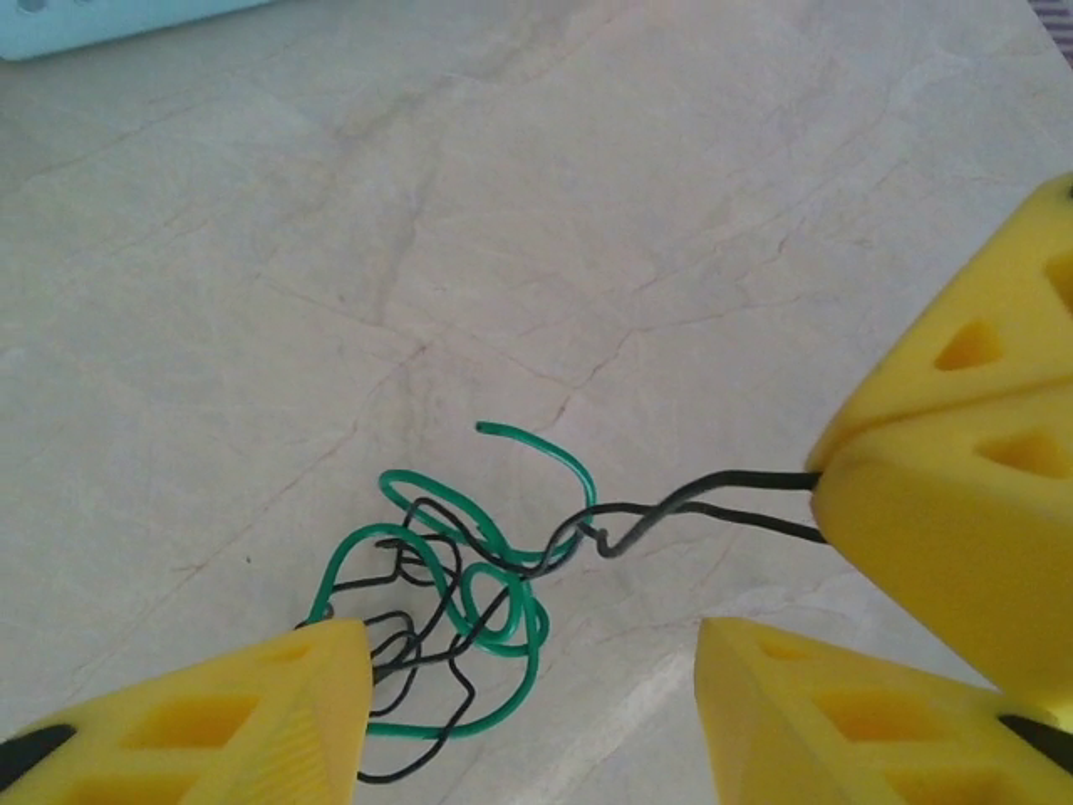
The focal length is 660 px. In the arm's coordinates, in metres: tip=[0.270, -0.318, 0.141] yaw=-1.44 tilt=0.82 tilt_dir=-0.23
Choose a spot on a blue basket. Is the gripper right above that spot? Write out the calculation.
Blue basket: at (51, 34)
Where the gripper would land: (389, 631)
Gap right in the picture ~ -0.114 m
Gap up in the picture ~ 0.170 m
Picture right, in the arm's axes = (cos(yaw), sin(yaw)) = (cos(-1.44), sin(-1.44)) = (0.130, -0.991)
Picture up, in the arm's axes = (-sin(yaw), cos(yaw)) = (0.991, 0.130)
Move = gap right * picture right + gap up * picture up = -0.114 * (0.130, -0.991) + 0.170 * (0.991, 0.130) = (0.154, 0.135) m
Target = tip + move = (0.270, -0.318) + (0.154, 0.135) = (0.424, -0.183) m
Distance to move = sqrt(0.154**2 + 0.135**2) = 0.205 m
Lined up (within 0.02 m)? 0.205 >= 0.02, so no
